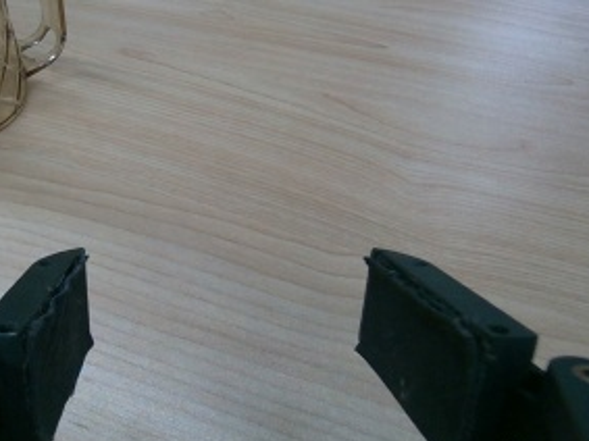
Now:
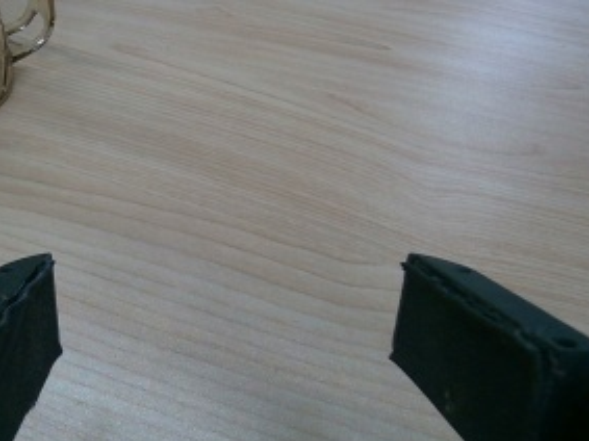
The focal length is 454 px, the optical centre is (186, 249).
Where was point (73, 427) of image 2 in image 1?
[81, 400]
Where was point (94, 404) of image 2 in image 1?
[99, 380]
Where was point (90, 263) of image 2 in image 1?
[97, 255]
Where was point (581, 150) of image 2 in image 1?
[568, 145]
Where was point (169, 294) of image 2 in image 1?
[168, 283]
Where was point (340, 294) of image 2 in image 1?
[325, 283]
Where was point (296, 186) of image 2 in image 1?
[289, 182]
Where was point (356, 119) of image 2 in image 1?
[350, 118]
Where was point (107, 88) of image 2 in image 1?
[114, 91]
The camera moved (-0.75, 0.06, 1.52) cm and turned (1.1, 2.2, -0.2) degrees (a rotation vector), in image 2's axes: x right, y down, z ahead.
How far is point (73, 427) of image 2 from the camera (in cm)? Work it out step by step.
Match in image 1: (81, 400)
Lens distortion: small
With the camera's turn undone = (81, 400) rotated by (-1.1, -2.2, 0.2) degrees = (61, 411)
Disparity in y = 411 - 427 = -16 px
Pixels from centre = 411 - 249 = 162 px
Depth = (focal length * move down - pixels from centre * move ahead) / disparity = (454 * 0.06 - 162 * 1.52) / (-16) = (27.24 - 246.24) / (-16) = -219 / (-16) = 13.7 cm
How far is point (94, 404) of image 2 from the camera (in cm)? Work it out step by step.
Match in image 1: (99, 380)
Lens distortion: small
With the camera's turn undone = (99, 380) rotated by (-1.1, -2.2, 0.2) degrees = (80, 390)
Disparity in x = 80 - 94 = -14 px
Pixels from centre = 80 - 186 = -106 px
Depth = (focal length * move right - pixels from centre * move ahead) / disparity = (454 * (-0.75) - (-106) * 1.52) / (-14) = (-340.5 - (-161.12)) / (-14) = -179.38 / (-14) = 12.8 cm
